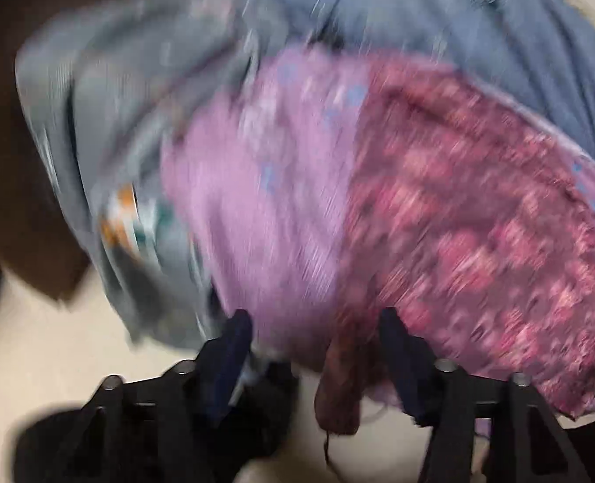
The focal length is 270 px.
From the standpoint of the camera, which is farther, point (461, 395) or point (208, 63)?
point (208, 63)

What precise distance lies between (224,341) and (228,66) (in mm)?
307

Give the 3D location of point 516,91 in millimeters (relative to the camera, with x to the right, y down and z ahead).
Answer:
(453, -322, 357)

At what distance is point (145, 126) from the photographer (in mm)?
185

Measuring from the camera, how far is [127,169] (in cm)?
18.3

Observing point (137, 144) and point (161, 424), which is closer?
point (161, 424)

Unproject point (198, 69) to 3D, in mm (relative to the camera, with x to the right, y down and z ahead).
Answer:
(-109, -183, 233)

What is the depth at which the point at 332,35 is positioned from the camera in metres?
0.41

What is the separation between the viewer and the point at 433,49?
1.233 ft

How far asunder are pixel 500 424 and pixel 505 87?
61.5 cm

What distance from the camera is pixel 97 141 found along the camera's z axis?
0.17m

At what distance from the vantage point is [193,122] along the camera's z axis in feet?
0.70

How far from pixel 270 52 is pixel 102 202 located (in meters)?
0.32

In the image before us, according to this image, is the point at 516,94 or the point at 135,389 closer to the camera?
the point at 135,389

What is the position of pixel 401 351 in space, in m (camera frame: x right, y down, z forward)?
(0.035, 0.037, 0.081)

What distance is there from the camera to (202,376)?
0.232 feet

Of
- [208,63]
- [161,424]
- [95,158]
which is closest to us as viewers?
[161,424]

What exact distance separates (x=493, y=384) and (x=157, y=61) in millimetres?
340

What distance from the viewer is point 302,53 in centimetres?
35.3

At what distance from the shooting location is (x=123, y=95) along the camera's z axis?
17.4 centimetres

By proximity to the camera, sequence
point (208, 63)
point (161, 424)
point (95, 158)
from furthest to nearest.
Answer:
1. point (208, 63)
2. point (95, 158)
3. point (161, 424)

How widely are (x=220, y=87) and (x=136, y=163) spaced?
131 mm

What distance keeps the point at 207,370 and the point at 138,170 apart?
179 millimetres
